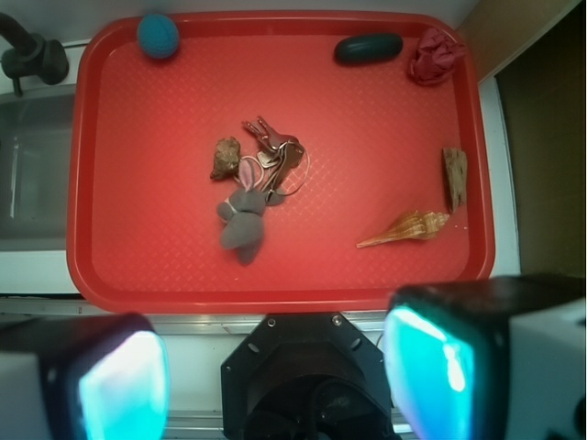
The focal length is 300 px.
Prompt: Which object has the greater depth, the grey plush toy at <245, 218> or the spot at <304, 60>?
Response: the spot at <304, 60>

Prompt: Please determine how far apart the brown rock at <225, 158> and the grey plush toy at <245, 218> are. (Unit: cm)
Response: around 5.7 centimetres

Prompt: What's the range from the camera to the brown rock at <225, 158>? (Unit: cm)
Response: around 26.7 centimetres

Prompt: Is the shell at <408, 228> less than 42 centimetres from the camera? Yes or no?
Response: yes

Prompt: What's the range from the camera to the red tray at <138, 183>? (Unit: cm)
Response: around 29.4 centimetres

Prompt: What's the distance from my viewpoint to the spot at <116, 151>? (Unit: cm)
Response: around 29.7 centimetres

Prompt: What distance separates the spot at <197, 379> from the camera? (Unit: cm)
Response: around 28.2 centimetres

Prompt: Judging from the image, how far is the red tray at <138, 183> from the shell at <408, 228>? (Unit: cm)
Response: around 26.3 centimetres

